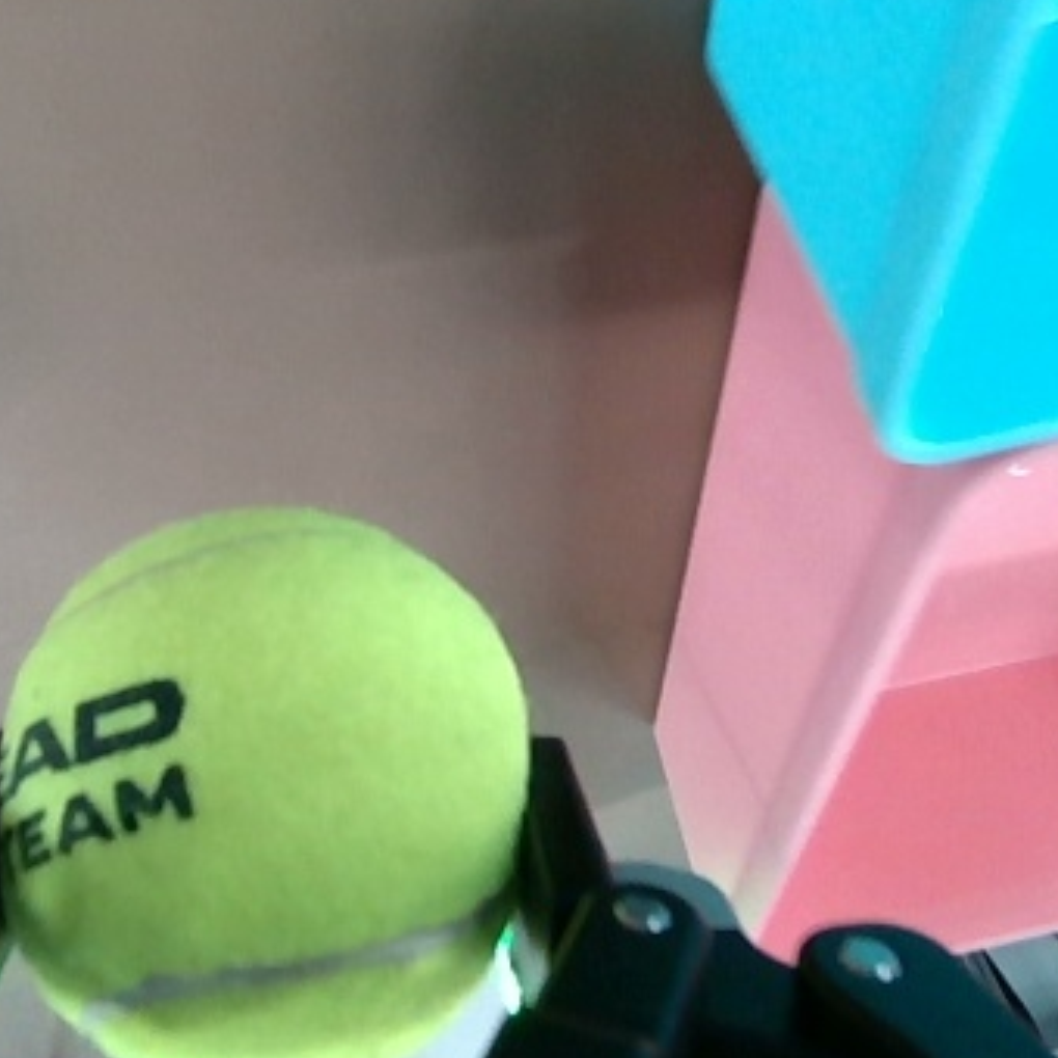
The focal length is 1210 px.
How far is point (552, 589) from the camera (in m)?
0.37
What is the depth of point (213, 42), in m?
0.21
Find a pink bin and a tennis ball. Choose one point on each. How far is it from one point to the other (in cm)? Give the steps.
Pink bin: pixel (997, 695), depth: about 46.7 cm
Tennis ball: pixel (266, 748), depth: about 11.7 cm
Gap in the image plane: about 27.5 cm
Depth gap = 46.7 - 11.7 = 35.0 cm
Straight-line distance = sqrt(gap in the image plane^2 + depth gap^2) = sqrt(27.5^2 + 35.0^2) = 44.5 cm
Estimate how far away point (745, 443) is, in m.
0.30
